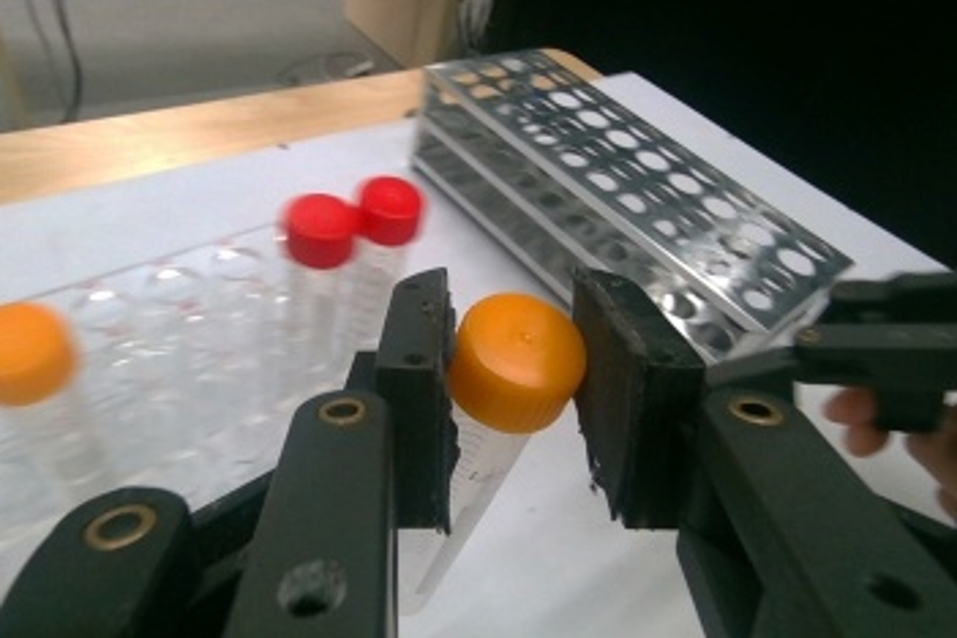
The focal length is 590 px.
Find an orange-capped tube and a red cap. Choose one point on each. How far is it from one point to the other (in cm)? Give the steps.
Orange-capped tube: pixel (519, 353), depth ≈ 9.9 cm
Red cap: pixel (391, 194), depth ≈ 17.3 cm
Offset in the image plane ≈ 5.0 cm
Depth offset = 17.3 - 9.9 = 7.4 cm
Total distance = √(offset in the image plane² + depth offset²) = √(5.0² + 7.4²) = 8.9 cm
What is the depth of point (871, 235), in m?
0.479
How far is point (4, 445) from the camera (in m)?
0.159
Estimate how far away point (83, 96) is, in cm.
158.4
